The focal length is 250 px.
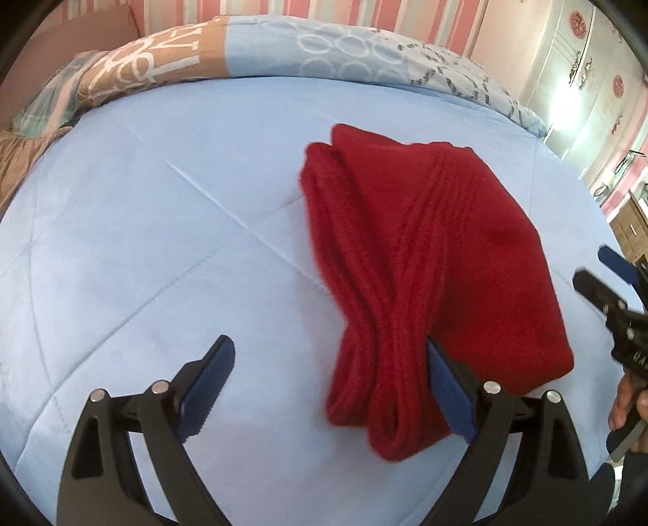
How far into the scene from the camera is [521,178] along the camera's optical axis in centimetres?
38.4

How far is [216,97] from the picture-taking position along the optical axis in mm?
404

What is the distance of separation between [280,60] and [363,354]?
0.672 meters

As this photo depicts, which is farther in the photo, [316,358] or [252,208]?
[252,208]

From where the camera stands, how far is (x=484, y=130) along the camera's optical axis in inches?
19.33

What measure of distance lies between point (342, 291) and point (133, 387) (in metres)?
0.165

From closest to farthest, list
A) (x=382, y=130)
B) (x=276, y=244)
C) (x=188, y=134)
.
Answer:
(x=276, y=244) < (x=188, y=134) < (x=382, y=130)

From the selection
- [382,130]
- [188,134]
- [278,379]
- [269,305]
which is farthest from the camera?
[382,130]

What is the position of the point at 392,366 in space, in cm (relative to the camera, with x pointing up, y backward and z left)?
(-4.8, -11.0, -3.3)

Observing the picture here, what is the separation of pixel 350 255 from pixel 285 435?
0.397 feet

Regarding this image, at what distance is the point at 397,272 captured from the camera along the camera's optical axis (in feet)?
0.425

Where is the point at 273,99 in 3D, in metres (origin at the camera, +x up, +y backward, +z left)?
(0.325, -0.402, 0.098)

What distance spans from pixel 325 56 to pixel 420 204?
590mm

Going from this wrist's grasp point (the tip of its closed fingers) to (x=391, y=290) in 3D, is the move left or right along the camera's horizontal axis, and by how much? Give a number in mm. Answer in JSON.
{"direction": "right", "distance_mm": 35}

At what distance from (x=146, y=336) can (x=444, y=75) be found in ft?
2.886

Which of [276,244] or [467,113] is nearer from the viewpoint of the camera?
[276,244]

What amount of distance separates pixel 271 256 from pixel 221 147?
0.655ft

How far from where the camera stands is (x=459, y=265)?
144 mm

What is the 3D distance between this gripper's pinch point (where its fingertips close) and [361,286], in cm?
3.2

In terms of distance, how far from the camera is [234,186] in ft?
0.816

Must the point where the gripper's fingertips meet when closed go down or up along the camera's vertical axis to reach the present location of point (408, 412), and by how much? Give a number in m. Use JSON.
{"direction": "down", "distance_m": 0.032}

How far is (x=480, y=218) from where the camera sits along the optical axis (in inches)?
6.40

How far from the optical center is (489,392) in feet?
0.205

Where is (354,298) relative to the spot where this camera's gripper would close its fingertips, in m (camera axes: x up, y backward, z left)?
(0.017, -0.006, -0.017)

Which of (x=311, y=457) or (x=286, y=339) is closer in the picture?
(x=311, y=457)

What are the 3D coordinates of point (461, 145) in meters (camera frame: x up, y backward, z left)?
(0.234, -0.394, -0.267)

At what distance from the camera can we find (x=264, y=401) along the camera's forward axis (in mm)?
140
